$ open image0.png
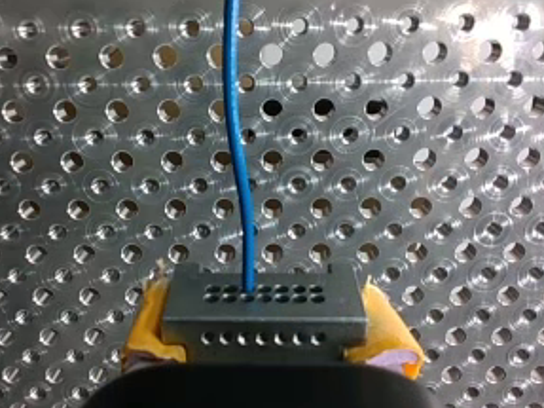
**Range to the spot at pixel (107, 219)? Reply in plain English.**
The camera is 0.235 meters from the spot at pixel (107, 219).

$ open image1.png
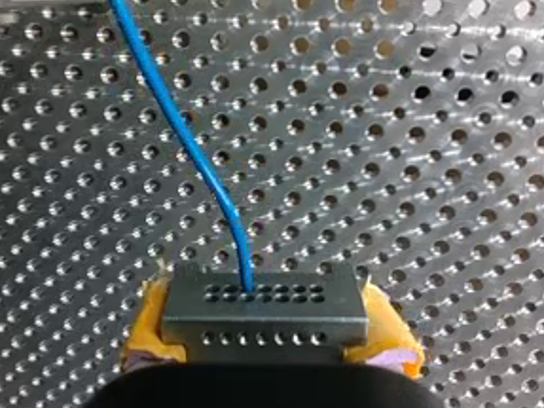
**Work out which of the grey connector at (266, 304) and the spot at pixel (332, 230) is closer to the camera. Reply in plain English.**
I'd say the grey connector at (266, 304).

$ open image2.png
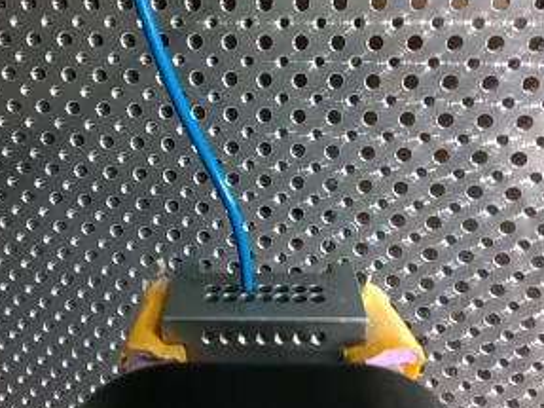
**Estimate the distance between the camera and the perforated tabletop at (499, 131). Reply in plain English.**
Around 0.313 meters.

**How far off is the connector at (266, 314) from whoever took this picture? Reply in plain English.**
0.114 meters or so.

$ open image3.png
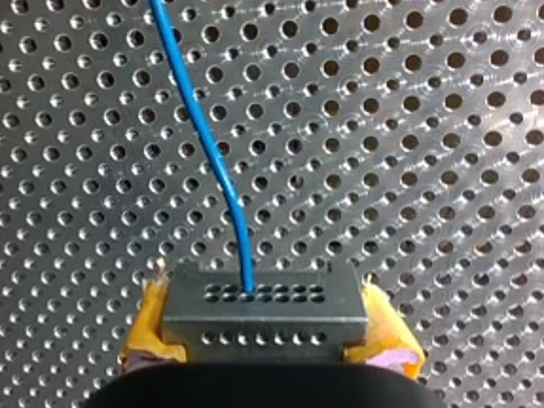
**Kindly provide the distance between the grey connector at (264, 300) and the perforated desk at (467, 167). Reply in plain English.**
It's about 0.213 meters.

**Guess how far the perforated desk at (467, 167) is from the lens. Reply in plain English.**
It's 0.302 meters away.

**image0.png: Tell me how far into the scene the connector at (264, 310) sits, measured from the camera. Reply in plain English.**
It's roughly 0.114 meters from the lens.

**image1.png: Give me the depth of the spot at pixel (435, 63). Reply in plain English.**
Around 0.276 meters.

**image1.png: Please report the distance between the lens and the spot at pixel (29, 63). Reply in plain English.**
Maybe 0.307 meters.

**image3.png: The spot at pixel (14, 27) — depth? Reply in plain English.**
About 0.304 meters from the camera.

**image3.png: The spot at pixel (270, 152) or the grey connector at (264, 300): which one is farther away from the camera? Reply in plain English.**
That would be the spot at pixel (270, 152).

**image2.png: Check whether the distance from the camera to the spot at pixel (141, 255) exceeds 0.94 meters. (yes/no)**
No

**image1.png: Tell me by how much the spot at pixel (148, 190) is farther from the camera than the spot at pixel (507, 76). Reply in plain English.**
0.051 meters, approximately.

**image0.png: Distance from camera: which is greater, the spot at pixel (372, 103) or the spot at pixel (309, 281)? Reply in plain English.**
The spot at pixel (372, 103) lies farther out.

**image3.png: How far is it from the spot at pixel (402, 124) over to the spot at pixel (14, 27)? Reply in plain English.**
Just about 0.211 meters.

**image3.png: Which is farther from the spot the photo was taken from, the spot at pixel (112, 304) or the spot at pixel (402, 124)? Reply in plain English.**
My answer is the spot at pixel (112, 304).

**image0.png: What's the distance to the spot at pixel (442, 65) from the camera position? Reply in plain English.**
I'd say 0.217 meters.

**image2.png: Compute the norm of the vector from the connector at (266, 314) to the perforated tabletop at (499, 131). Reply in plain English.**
approx 0.243 meters

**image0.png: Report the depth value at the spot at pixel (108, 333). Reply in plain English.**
About 0.252 meters.

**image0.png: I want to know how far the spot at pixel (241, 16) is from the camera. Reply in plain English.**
The camera is 0.210 meters from the spot at pixel (241, 16).

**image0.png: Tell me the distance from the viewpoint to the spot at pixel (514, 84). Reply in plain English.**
Roughly 0.220 meters from the viewpoint.

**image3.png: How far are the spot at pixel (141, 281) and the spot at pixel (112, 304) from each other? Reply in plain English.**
I'd say 0.028 meters.

